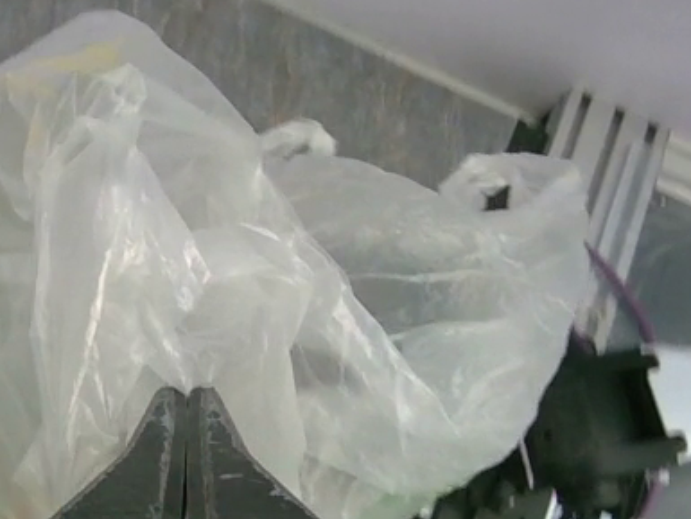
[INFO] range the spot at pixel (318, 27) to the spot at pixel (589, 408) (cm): 38
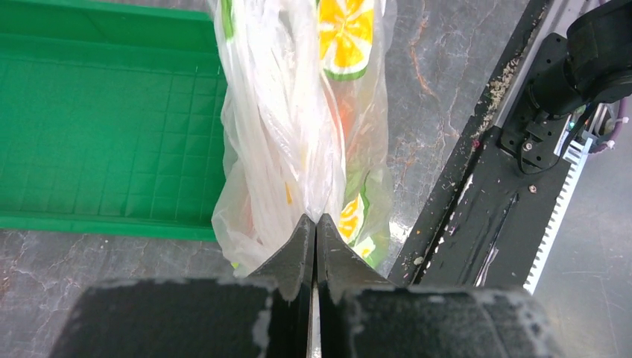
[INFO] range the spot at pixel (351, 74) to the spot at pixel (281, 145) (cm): 5
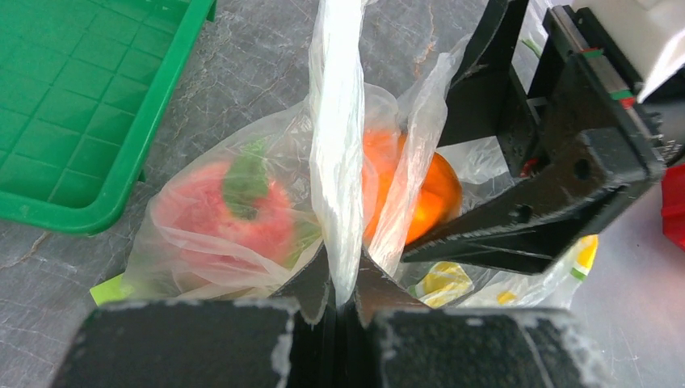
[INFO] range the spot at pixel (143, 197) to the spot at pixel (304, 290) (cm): 20
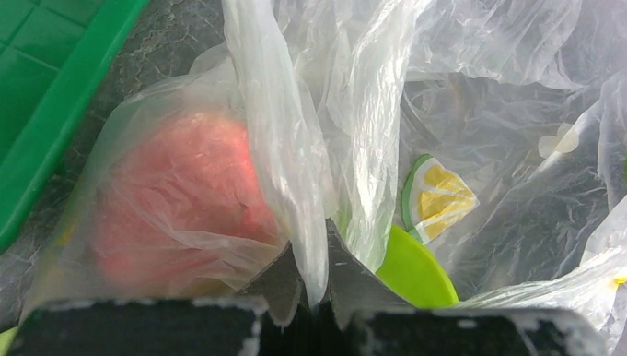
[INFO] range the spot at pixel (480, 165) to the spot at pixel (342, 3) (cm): 16
